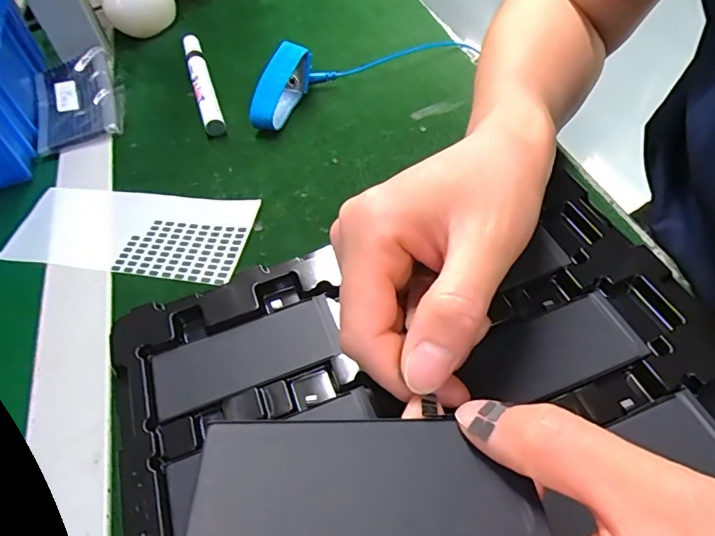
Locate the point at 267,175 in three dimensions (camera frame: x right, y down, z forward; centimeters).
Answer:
(-6.1, -6.3, 33.6)

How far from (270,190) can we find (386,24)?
0.748 feet

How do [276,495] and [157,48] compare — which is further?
[157,48]

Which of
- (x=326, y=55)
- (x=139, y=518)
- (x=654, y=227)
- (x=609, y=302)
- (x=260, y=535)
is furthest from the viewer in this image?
(x=326, y=55)

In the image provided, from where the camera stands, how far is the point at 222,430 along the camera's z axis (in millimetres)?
147

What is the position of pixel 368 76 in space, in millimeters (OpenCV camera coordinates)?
(9, -155, 398)

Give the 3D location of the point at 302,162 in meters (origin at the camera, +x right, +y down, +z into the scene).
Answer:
(-0.038, -0.073, 0.343)

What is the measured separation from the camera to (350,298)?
0.545 ft

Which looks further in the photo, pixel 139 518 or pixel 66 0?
pixel 66 0

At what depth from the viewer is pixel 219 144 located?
1.196 feet

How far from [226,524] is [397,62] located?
0.370 m

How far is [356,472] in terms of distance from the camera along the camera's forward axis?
0.456 feet

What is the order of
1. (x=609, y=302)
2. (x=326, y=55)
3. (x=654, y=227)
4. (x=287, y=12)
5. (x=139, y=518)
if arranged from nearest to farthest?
(x=139, y=518) → (x=609, y=302) → (x=654, y=227) → (x=326, y=55) → (x=287, y=12)

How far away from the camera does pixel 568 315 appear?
246 millimetres

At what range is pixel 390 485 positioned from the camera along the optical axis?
0.448 feet

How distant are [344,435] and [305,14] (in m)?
0.450

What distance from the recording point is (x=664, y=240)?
0.278 m

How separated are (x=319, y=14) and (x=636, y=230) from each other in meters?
0.360

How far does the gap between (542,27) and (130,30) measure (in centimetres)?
40.9

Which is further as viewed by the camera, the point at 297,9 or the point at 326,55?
the point at 297,9

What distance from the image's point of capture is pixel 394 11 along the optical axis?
45.9cm

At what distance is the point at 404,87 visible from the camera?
39.0 centimetres
